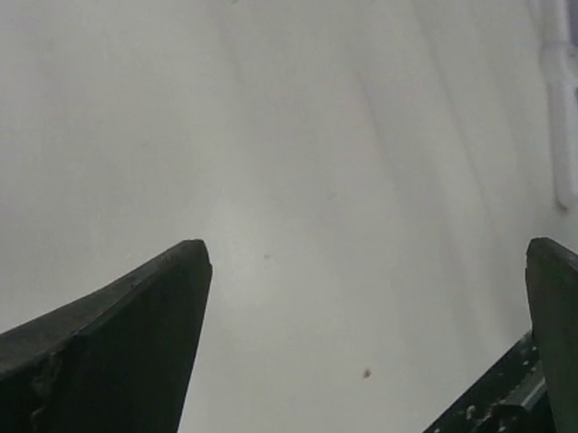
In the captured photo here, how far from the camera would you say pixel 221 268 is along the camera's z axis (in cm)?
32.8

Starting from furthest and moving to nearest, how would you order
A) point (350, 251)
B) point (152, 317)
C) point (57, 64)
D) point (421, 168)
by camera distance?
point (421, 168) > point (350, 251) > point (57, 64) > point (152, 317)

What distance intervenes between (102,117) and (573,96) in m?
0.551

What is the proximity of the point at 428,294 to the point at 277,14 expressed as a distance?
225 millimetres

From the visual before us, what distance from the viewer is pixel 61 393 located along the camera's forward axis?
0.084 meters

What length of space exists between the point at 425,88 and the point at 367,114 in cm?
8.6

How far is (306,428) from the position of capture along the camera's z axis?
13.63 inches

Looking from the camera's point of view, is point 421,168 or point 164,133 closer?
point 164,133

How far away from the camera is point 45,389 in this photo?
0.080 metres

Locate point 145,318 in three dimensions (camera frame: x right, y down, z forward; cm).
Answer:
(-2.5, 1.8, 11.1)

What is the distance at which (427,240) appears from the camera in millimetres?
448

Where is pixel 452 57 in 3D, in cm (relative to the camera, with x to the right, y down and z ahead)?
(14.8, -14.4, 52.1)

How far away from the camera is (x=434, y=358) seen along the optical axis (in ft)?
1.412

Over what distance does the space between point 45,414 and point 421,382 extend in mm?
369

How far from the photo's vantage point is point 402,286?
0.421m

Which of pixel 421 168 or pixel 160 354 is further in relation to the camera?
pixel 421 168

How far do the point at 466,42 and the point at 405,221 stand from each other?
215mm

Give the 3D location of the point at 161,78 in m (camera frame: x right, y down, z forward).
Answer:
(-0.065, -0.073, 0.323)

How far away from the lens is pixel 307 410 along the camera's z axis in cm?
34.9

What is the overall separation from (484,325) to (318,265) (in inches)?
7.29

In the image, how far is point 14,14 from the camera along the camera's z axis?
280mm

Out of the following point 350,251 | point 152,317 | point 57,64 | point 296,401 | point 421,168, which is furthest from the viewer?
point 421,168

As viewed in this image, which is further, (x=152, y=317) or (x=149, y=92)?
(x=149, y=92)
